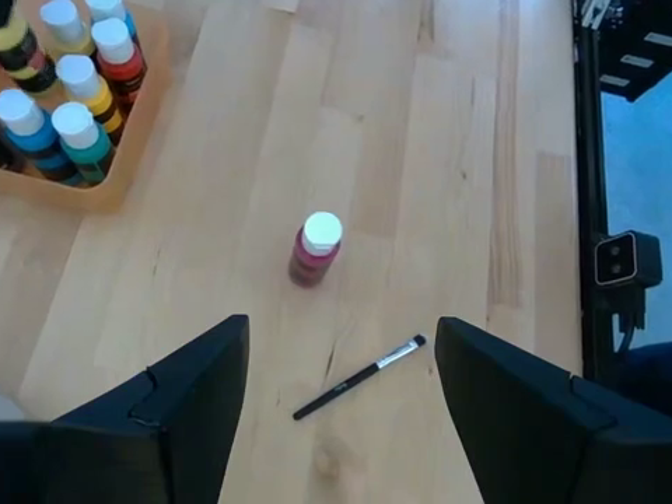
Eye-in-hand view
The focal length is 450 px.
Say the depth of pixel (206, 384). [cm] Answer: approximately 7.2 cm
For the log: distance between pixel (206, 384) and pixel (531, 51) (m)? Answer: approximately 0.599 m
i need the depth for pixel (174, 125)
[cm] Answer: approximately 43.2 cm
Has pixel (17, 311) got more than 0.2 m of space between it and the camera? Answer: yes
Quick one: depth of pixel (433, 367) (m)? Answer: approximately 0.403 m
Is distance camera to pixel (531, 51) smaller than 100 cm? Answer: yes
